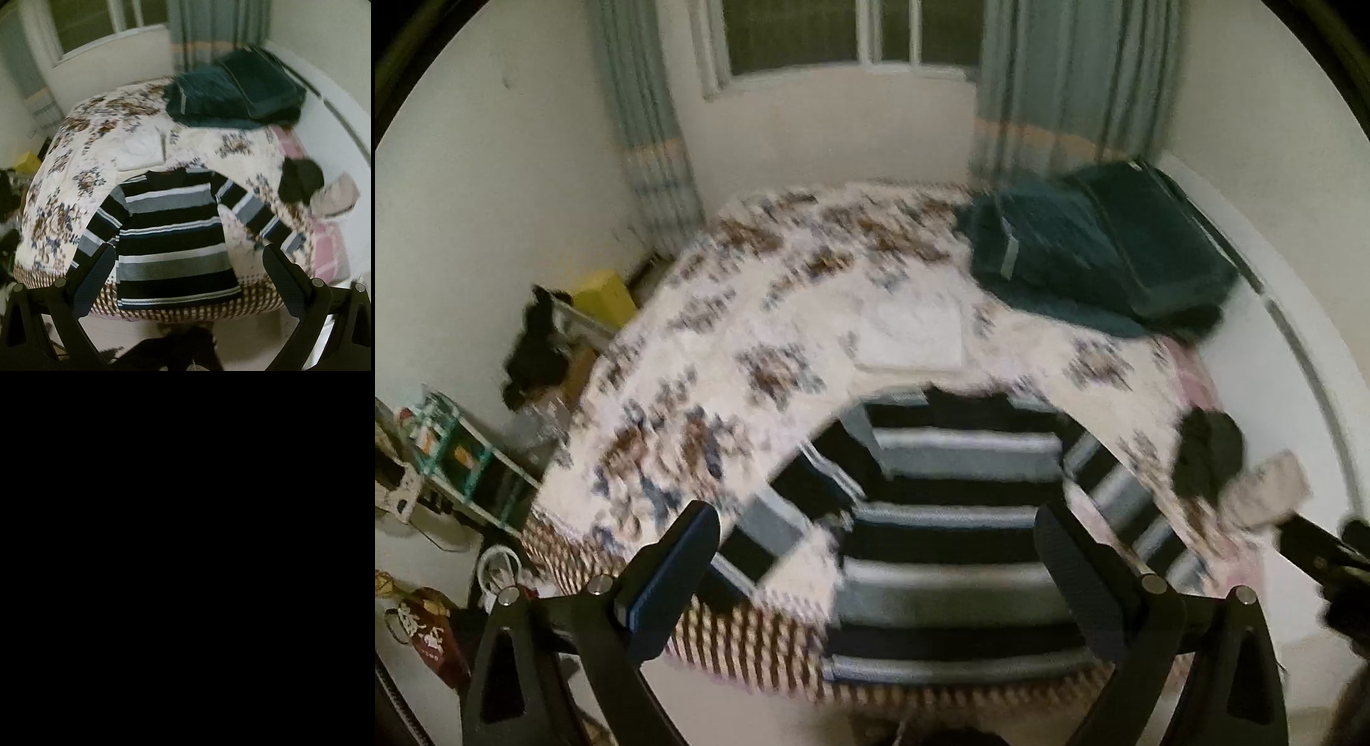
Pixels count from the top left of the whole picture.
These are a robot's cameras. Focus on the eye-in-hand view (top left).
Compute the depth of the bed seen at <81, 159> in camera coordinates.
0.896m
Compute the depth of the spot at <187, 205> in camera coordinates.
0.695m
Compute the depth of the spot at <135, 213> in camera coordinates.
0.691m
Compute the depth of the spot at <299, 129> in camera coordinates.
0.935m
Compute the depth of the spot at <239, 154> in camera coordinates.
0.829m
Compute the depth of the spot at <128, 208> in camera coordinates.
0.697m
